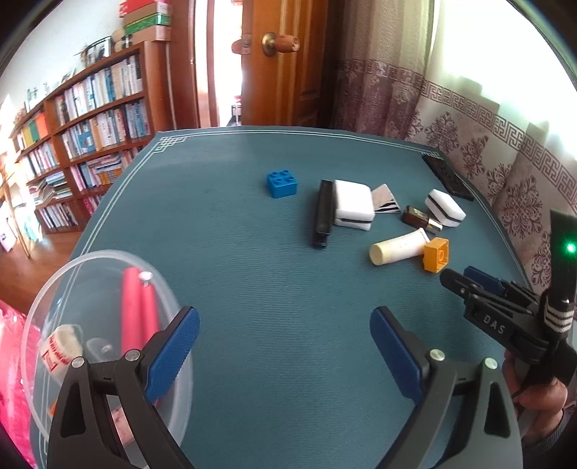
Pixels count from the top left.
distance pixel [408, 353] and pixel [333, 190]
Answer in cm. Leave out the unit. 21.8
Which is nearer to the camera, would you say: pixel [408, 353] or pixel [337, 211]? pixel [408, 353]
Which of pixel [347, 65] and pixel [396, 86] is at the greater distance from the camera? pixel [347, 65]
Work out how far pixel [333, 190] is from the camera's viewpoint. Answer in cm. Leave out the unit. 25.7
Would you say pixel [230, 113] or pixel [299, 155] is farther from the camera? pixel [230, 113]
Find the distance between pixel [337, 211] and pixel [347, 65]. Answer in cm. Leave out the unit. 71.6
